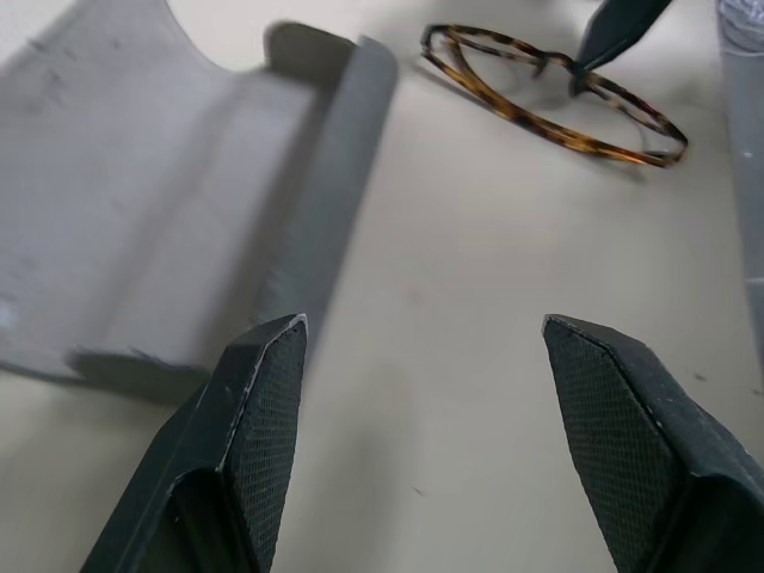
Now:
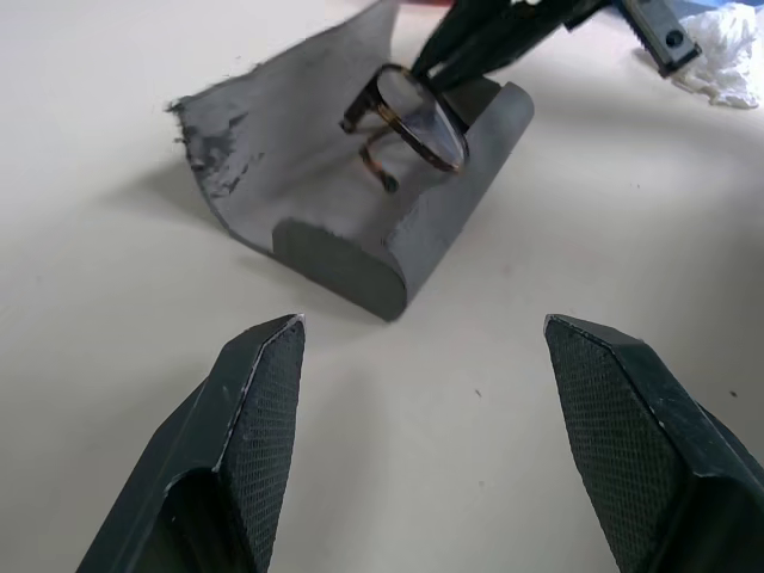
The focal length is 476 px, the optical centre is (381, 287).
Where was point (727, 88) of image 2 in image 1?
out of view
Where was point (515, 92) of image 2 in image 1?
[370, 49]
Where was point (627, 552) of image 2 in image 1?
on the gripper
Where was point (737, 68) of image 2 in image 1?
out of view
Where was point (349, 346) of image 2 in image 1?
hidden
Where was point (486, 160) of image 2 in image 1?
[357, 165]
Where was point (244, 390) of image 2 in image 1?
on the gripper
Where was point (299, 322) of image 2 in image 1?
on the gripper
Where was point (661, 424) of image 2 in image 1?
on the gripper
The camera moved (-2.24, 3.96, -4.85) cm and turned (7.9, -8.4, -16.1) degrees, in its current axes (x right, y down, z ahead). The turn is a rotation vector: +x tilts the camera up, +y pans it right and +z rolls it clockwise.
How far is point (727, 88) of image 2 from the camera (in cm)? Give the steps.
Match in image 1: out of view, so can't triangulate
Depth ≈ 33.4 cm
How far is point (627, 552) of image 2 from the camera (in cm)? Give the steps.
Match in image 1: it moves with the camera, so can't triangulate
Depth ≈ 7.0 cm
